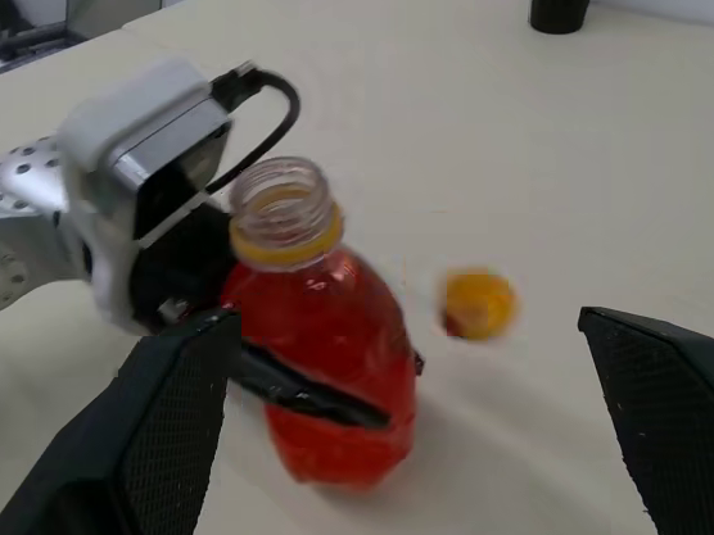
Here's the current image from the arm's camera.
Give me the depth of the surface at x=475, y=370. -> 11.4 inches
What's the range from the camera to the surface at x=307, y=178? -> 5.9 inches
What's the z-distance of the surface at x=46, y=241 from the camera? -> 8.8 inches
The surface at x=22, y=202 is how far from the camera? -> 8.6 inches
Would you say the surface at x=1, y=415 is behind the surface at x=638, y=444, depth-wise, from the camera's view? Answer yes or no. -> Yes
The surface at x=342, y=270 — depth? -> 6.2 inches
